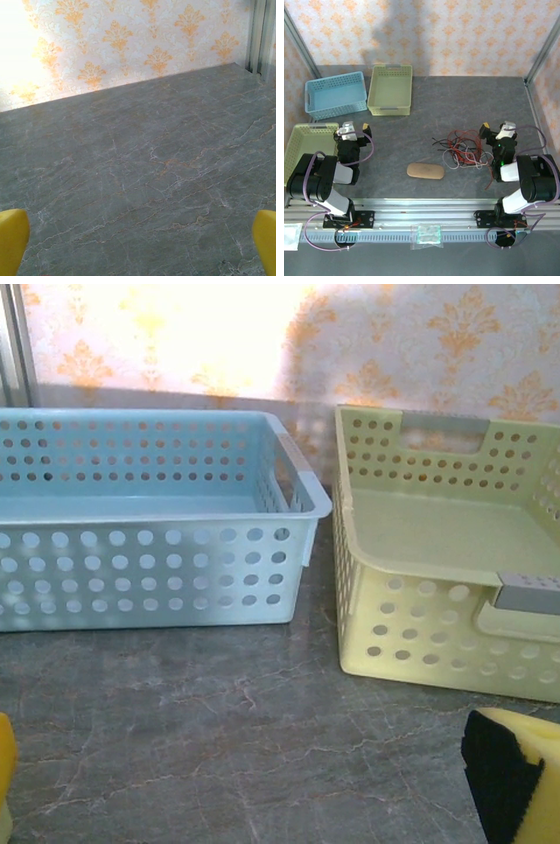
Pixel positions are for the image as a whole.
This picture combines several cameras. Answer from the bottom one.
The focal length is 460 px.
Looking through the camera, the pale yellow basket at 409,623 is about 227 millimeters away.
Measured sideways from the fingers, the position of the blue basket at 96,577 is 78 millimeters to the left.
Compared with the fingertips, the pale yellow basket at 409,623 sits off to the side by 87 millimeters to the right.
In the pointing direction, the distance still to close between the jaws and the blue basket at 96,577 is 157 millimeters.
